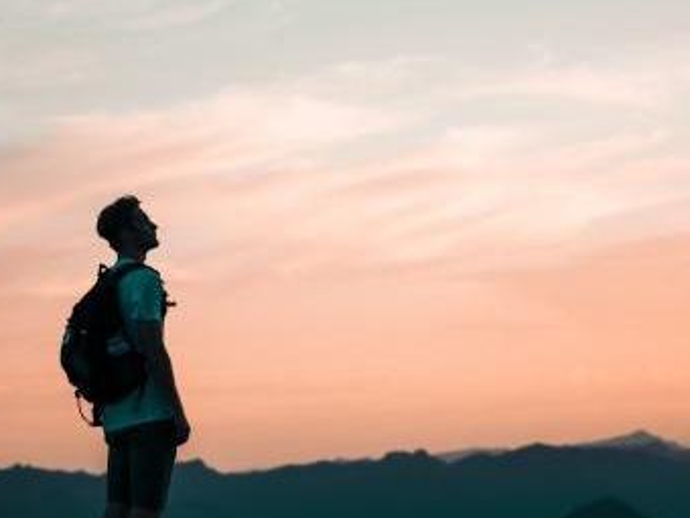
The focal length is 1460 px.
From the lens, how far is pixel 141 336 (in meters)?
10.7

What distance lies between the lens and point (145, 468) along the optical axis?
10878 millimetres

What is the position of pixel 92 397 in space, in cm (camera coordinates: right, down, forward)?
(-192, 105, 1102)

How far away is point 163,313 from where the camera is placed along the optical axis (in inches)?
425

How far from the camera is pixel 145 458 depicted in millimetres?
10872

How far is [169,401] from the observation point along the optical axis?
1073 cm

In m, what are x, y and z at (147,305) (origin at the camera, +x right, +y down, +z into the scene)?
(-1.45, 0.34, 10.69)

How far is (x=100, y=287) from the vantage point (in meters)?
11.1

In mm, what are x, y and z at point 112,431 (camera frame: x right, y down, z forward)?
(-1765, 1312, 11034)

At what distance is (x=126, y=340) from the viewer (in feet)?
35.5

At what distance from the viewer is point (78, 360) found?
1103 centimetres

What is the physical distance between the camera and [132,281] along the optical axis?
426 inches
